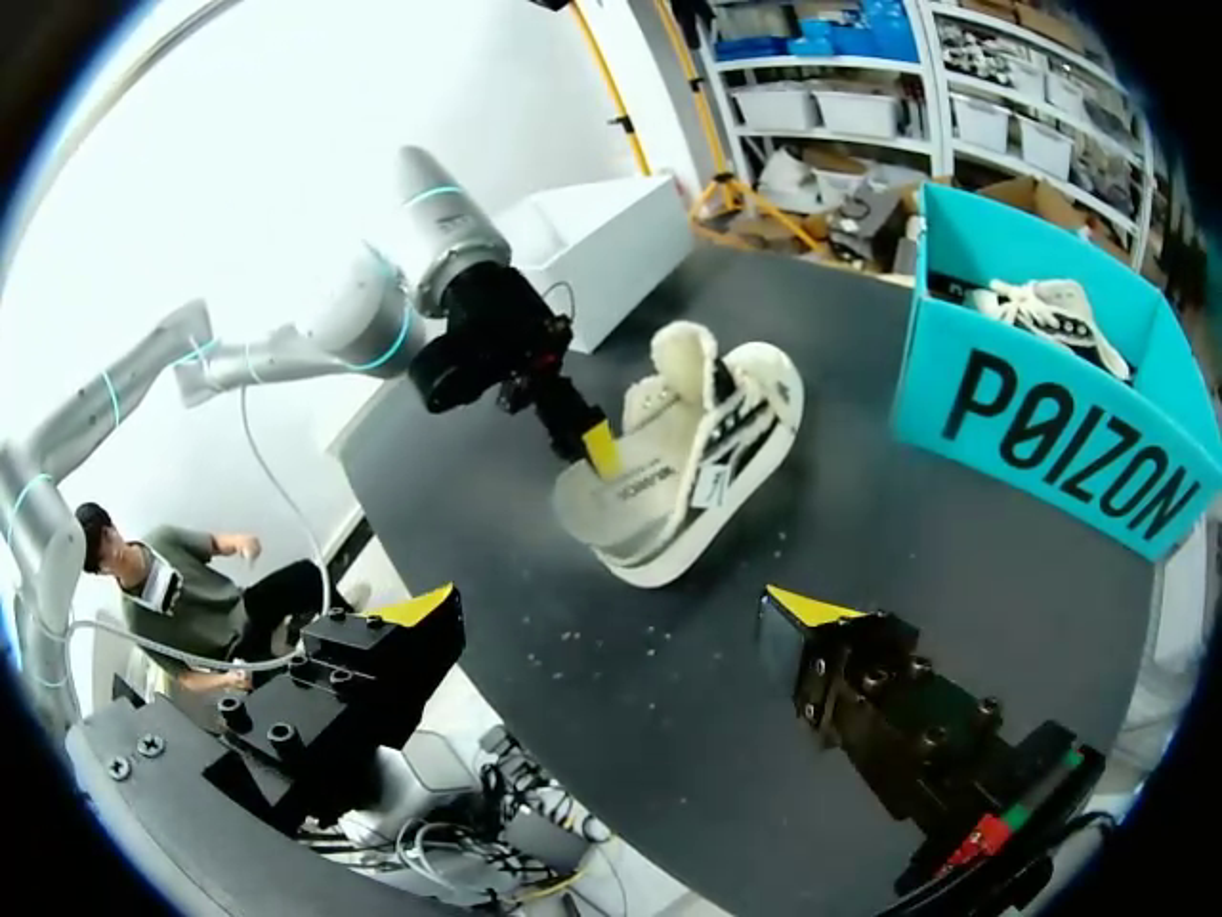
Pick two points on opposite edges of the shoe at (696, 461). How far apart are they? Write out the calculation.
Physical size ≈ 12.1 cm
Endpoints: (625, 413), (747, 496)
Apparent size = √((747 - 625)² + (496 - 413)²) = 148 px
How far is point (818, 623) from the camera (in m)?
0.079
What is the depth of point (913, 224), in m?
1.162
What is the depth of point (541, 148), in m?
1.463
